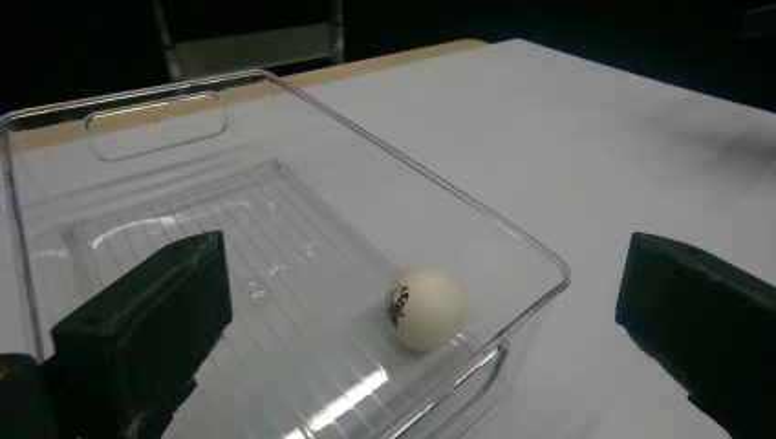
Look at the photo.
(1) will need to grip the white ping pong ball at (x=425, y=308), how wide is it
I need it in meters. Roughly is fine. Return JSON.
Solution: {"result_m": 0.04}
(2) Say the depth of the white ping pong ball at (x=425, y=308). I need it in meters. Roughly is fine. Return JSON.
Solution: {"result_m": 0.18}
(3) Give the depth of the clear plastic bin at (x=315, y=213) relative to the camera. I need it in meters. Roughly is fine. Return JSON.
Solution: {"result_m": 0.29}
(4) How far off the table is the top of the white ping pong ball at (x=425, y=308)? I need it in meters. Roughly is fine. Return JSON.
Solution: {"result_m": 0.05}
